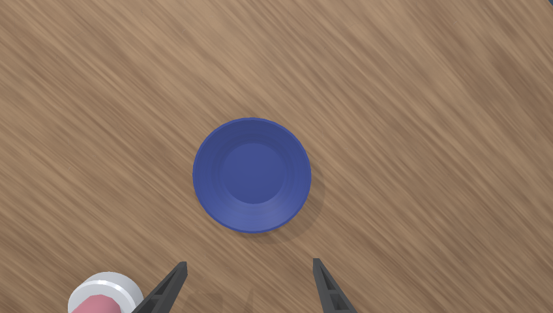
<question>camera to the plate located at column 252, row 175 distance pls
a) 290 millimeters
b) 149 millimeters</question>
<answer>a) 290 millimeters</answer>
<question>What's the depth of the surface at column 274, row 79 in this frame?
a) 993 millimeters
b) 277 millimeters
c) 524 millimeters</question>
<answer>b) 277 millimeters</answer>
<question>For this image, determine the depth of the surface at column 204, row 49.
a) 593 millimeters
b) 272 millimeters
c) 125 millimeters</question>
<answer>b) 272 millimeters</answer>
